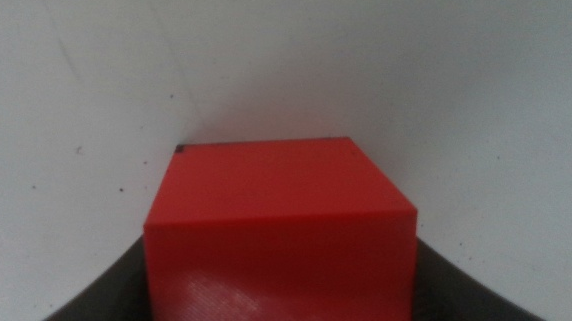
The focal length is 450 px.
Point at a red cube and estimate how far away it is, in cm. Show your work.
Location: (281, 222)
Opposite edges: (144, 229), (415, 229)
Size in the image = 415 - 144 = 271 px
True size ~ 5.3 cm
Depth = focal length * true size / size in the image = 450 * 5.3 / 271 = 8.8 cm
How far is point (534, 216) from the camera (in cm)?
14.8
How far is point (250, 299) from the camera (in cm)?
8.8
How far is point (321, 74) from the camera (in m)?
0.128
